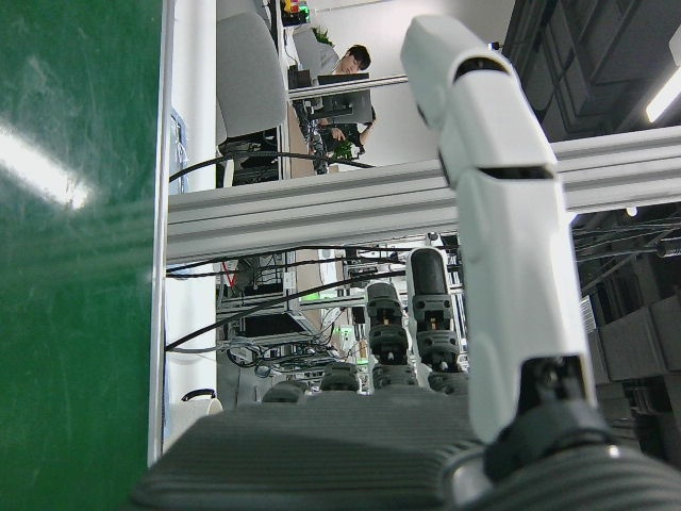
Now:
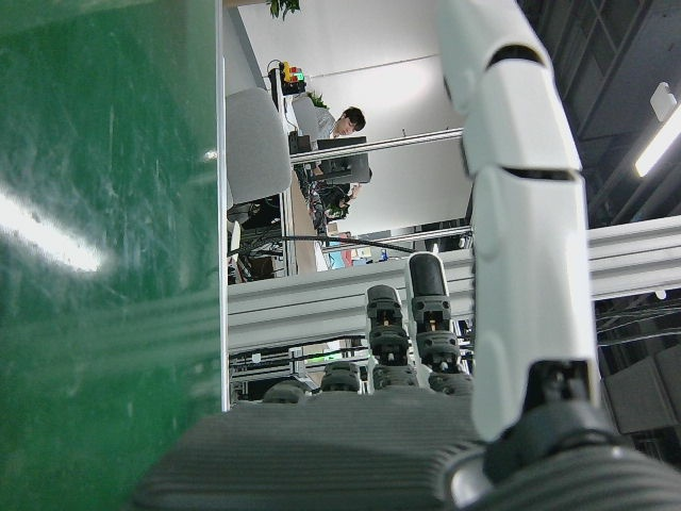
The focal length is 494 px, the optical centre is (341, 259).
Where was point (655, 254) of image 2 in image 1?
[629, 168]
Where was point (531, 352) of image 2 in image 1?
on the gripper
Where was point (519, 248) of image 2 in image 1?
moved
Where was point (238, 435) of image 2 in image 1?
on the gripper
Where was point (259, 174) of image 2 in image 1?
[253, 106]
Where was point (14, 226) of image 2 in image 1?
out of view
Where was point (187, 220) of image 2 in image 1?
[110, 91]
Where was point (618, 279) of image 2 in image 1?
[589, 192]
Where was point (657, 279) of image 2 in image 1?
[628, 193]
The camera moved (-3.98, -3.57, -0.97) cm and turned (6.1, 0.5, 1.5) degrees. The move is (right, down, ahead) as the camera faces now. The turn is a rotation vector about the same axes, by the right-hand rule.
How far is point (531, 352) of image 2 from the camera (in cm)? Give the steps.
In image 1: it moves with the camera, so can't triangulate
Estimated depth ≈ 6.8 cm
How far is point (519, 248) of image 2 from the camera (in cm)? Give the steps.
In image 1: it moved, so can't triangulate
Estimated depth ≈ 7.2 cm
